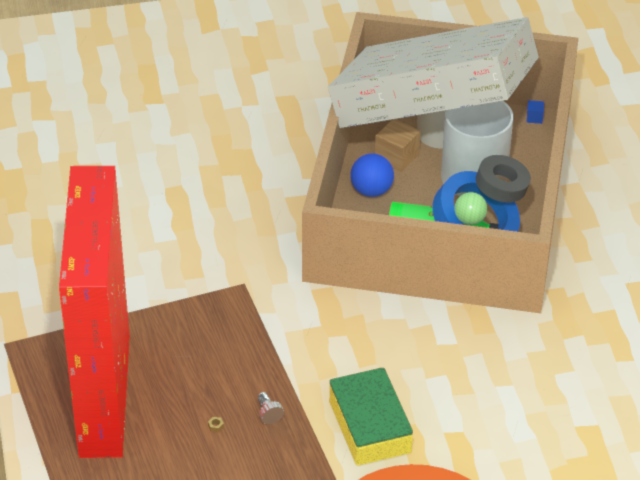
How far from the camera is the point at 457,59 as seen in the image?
8.225 feet

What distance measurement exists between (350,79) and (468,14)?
0.418 meters

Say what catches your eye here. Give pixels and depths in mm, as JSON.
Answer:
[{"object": "sponge", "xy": [370, 416], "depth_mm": 2321}]

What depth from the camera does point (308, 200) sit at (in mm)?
2462

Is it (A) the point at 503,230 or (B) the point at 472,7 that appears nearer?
(A) the point at 503,230

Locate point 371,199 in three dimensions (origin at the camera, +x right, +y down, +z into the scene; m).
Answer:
(0.067, -0.053, 2.635)

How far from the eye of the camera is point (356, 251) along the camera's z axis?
247.7cm

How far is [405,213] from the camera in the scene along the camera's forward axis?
2543 mm

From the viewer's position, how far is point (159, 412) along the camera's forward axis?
237.2 centimetres

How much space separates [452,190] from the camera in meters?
2.506

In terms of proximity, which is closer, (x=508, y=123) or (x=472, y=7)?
(x=508, y=123)

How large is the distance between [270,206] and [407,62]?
0.855 ft

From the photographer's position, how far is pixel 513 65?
252.3 centimetres

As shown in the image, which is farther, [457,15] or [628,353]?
[457,15]

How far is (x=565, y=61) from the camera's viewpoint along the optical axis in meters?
2.657

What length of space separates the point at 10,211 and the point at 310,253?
16.21 inches

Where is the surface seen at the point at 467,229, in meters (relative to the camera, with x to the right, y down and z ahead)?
(0.177, -0.013, 2.427)

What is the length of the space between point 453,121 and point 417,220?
0.246 m
